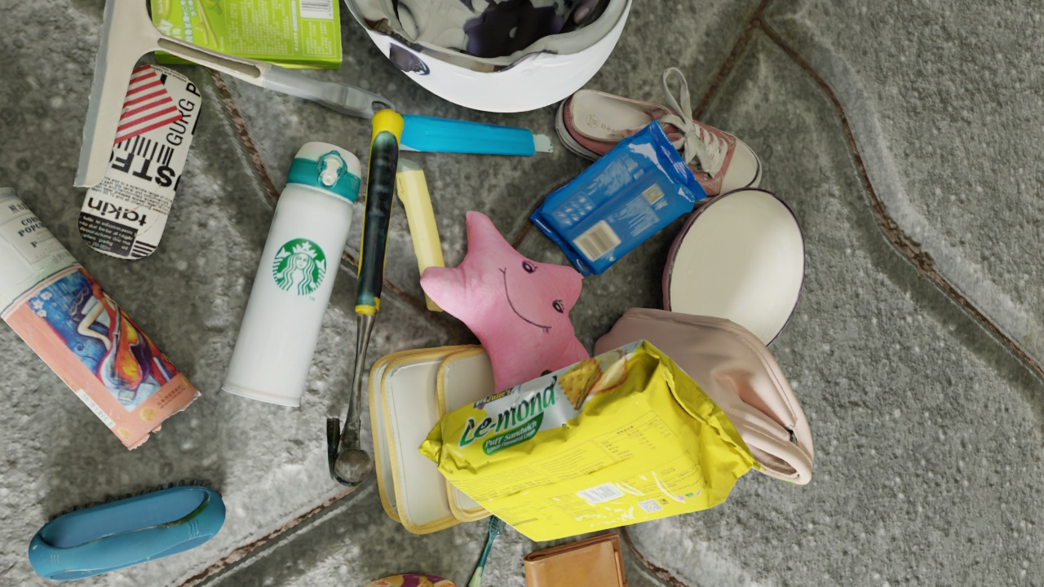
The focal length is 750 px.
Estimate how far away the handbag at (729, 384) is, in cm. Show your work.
Edge pixels: (602, 336), (809, 481)
True span parallel to the image plane ≈ 24.8 cm
Apparent span = √((809 - 602)² + (481 - 336)²) = 253 px
Depth = focal length · true span / apparent span = 750 · 24.8 / 253 = 73.5 cm
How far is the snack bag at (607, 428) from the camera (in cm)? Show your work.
Edge pixels: (420, 448), (755, 466)
True span parallel to the image plane ≈ 27.6 cm
Apparent span = √((755 - 420)² + (466 - 448)²) = 335 px
Depth = focal length · true span / apparent span = 750 · 27.6 / 335 = 61.8 cm
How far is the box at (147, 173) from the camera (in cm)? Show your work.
Edge pixels: (172, 69), (110, 256)
True span parallel to the image plane ≈ 16.1 cm
Apparent span = √((172 - 110)² + (256 - 69)²) = 197 px
Depth = focal length · true span / apparent span = 750 · 16.1 / 197 = 61.3 cm
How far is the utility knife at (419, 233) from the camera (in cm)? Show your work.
Edge pixels: (404, 159), (442, 311)
True span parallel to the image plane ≈ 15.0 cm
Apparent span = √((442 - 404)² + (311 - 159)²) = 157 px
Depth = focal length · true span / apparent span = 750 · 15.0 / 157 = 71.7 cm
